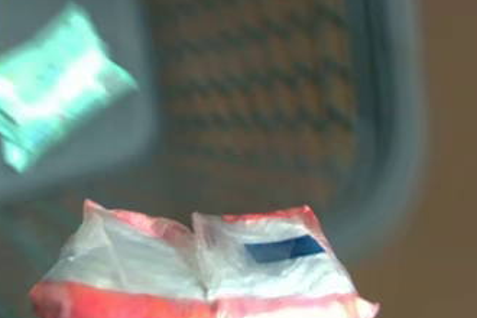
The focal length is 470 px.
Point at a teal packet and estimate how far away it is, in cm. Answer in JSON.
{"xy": [51, 84], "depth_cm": 39.2}
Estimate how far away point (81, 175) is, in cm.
40.9
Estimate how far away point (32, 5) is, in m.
0.39
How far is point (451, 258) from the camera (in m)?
0.56
